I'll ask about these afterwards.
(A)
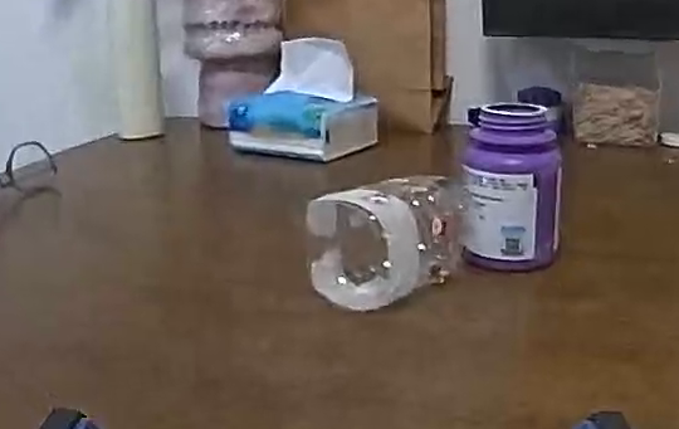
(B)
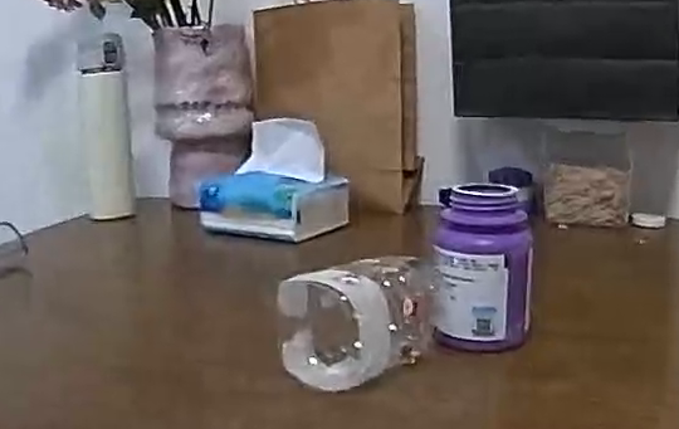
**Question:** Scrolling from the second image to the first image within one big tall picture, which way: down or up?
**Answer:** down

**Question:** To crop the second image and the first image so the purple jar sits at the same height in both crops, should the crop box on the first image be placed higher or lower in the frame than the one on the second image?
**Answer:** higher

